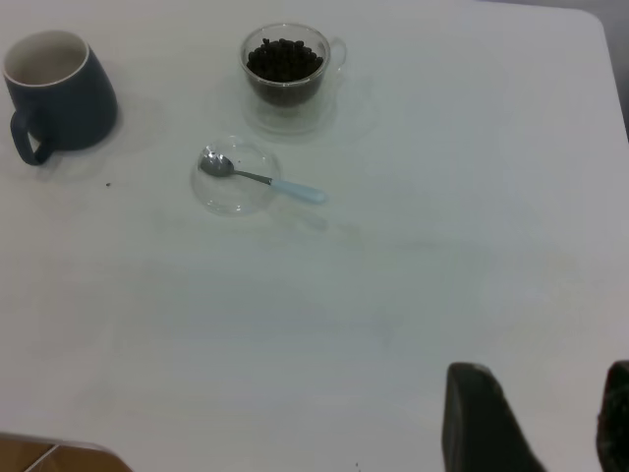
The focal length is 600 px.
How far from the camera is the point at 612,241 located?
53.9 centimetres

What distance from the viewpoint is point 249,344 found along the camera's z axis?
48.6cm

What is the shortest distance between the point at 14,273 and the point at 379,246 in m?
0.317

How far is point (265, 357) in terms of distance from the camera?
1.578 feet

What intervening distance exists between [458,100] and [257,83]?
0.703ft

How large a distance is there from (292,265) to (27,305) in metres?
0.223

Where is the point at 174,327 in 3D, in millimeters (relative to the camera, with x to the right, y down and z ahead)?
(-111, 71, 493)

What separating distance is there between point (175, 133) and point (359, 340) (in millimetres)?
282

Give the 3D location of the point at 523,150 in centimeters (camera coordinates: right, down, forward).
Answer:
(21.0, -8.9, 59.2)

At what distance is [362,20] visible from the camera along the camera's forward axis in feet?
2.264

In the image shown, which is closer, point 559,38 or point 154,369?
point 154,369

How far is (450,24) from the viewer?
68.8 centimetres

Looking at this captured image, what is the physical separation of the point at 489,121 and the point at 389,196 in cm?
14.2

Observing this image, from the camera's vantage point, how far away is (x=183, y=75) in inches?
25.31

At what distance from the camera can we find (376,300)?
50.8 centimetres

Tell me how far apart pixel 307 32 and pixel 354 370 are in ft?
1.111

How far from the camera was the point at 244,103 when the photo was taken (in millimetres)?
623

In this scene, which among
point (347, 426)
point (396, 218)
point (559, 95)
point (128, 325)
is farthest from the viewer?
point (559, 95)

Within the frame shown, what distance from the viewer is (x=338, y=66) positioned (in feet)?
2.140

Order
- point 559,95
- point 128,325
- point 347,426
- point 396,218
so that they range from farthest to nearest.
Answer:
point 559,95 > point 396,218 > point 128,325 > point 347,426

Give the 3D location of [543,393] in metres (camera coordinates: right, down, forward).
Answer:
(0.181, 0.118, 0.467)

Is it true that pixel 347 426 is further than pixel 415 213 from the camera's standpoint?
No

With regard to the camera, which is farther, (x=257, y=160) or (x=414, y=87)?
(x=414, y=87)
